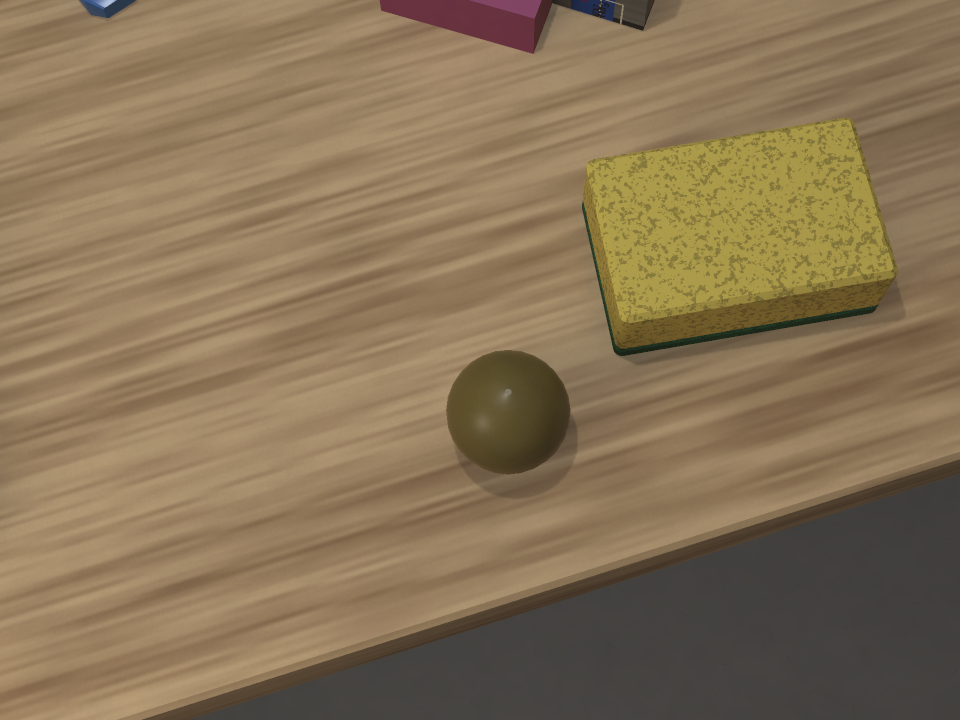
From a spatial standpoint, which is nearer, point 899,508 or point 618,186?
point 618,186

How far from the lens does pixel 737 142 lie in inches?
19.96

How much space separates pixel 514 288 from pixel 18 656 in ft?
0.664

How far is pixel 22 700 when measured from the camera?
481 millimetres

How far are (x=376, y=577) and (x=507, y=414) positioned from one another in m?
0.071

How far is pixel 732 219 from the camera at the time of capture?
0.497 meters

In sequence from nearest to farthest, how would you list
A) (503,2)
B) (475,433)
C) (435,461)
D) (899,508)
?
(475,433) → (435,461) → (503,2) → (899,508)

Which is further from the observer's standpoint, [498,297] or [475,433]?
[498,297]

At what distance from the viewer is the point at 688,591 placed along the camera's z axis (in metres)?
1.252

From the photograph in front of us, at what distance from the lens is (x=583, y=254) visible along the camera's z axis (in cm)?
53.0

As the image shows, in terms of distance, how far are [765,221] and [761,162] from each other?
0.021 metres

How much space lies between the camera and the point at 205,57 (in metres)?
0.560

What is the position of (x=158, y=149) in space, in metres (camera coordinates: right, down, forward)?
(-0.115, -0.075, 0.547)

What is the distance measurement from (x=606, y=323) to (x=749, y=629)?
2.545 ft

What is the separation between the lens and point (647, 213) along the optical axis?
1.636 feet

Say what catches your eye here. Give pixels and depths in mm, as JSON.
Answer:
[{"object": "sponge", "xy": [736, 236], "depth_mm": 495}]

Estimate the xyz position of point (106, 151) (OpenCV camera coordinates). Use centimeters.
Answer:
(-13.4, -7.5, 54.7)

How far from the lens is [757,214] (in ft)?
1.633
